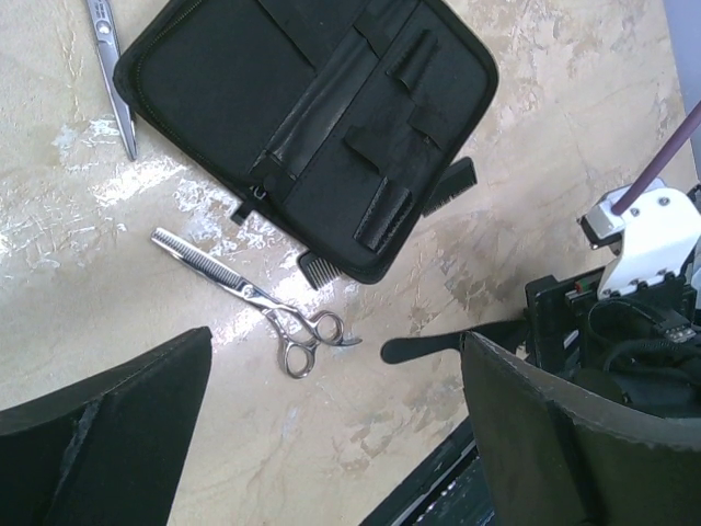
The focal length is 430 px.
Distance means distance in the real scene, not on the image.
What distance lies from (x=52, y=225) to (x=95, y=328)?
63mm

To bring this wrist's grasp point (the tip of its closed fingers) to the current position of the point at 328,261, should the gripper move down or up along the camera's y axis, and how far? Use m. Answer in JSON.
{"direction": "up", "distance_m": 0.028}

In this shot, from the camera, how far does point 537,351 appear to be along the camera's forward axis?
13.64 inches

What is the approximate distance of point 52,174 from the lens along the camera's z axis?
234mm

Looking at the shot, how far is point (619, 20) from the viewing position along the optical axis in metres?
0.471

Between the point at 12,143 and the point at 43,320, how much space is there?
9.7 cm

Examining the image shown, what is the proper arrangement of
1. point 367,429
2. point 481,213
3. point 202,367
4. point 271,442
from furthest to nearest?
point 481,213 → point 367,429 → point 271,442 → point 202,367

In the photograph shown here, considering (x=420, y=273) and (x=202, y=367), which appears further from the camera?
(x=420, y=273)

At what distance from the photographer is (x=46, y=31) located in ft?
0.748

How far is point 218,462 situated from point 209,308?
107mm

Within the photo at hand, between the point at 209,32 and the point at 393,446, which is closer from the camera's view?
the point at 209,32

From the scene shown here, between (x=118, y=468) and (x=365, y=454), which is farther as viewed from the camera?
(x=365, y=454)

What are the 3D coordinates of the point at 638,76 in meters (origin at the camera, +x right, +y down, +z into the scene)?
(0.329, -0.224, 0.496)

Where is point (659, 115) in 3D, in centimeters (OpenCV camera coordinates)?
(37.7, -18.8, 52.6)

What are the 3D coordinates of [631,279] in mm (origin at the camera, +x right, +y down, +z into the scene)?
(192, 9, 296)

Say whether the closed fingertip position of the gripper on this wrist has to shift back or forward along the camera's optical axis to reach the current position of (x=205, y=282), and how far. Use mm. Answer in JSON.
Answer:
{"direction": "forward", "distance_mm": 129}

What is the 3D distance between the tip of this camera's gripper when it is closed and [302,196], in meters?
0.166

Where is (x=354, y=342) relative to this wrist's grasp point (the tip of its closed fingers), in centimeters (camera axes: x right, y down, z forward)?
(0.6, 3.5, 18.5)

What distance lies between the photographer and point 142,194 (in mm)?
256

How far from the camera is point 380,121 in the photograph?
1.040 feet

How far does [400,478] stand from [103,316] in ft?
0.886

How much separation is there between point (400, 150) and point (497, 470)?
258mm

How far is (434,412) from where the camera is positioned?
0.381m

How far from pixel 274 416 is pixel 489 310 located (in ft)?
0.720

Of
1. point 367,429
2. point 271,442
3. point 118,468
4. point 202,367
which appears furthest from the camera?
point 367,429

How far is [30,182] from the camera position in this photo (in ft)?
0.752

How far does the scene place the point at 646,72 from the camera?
1.654 feet
